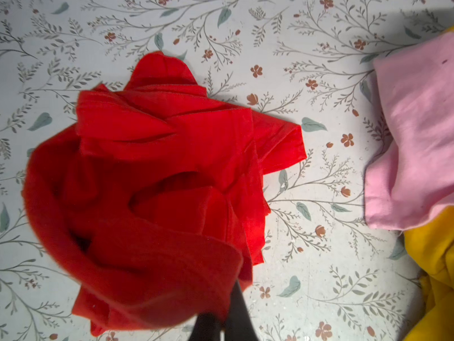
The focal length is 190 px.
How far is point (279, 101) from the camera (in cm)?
24.8
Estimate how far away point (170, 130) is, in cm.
17.9
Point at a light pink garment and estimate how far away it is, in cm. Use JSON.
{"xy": [434, 171], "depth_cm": 17.5}
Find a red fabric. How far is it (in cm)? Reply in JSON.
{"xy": [196, 154], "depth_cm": 19.1}
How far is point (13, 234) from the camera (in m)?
0.222
